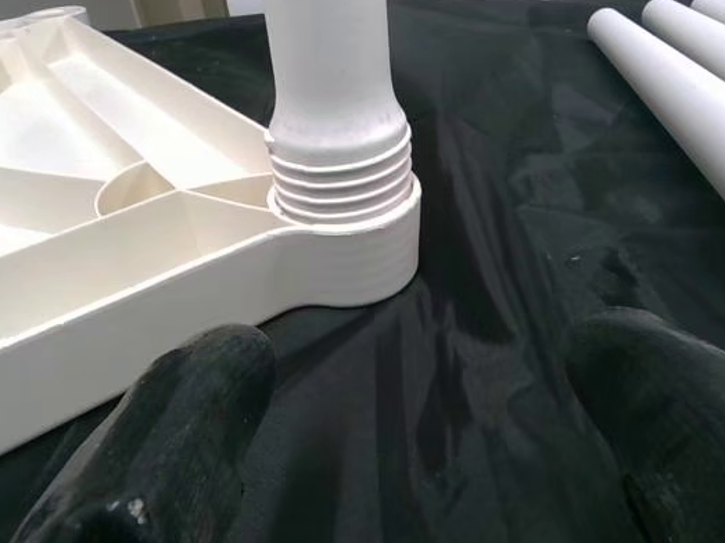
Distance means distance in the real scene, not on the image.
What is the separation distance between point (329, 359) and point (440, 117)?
0.675ft

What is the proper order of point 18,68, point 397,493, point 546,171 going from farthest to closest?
1. point 18,68
2. point 546,171
3. point 397,493

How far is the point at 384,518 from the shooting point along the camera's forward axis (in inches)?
5.72

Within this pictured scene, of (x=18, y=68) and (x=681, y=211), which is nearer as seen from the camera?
(x=681, y=211)

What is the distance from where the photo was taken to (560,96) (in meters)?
0.363

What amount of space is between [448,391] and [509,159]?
0.531 ft

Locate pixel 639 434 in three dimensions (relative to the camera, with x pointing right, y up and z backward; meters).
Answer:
(0.039, -0.023, -0.077)

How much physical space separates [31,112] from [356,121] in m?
0.314

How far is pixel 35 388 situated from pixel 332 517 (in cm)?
9.4

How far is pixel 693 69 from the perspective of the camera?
0.293 metres

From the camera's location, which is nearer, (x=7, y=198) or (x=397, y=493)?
(x=397, y=493)

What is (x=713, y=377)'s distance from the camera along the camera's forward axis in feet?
0.223

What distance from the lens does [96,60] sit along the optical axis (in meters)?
0.448

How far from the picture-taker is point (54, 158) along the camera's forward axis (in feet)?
1.074

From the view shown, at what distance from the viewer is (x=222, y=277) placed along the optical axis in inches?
7.18

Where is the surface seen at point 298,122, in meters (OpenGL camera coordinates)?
(-0.020, 0.047, -0.179)

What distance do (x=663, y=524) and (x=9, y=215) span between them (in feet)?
0.949

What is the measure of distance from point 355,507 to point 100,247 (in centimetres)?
13.3

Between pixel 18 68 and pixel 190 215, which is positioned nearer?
pixel 190 215

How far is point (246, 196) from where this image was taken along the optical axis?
0.232m

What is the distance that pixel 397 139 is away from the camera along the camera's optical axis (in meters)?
0.188

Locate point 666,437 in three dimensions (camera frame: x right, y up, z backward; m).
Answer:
(0.039, -0.021, -0.070)

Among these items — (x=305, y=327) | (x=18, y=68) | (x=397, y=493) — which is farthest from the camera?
(x=18, y=68)
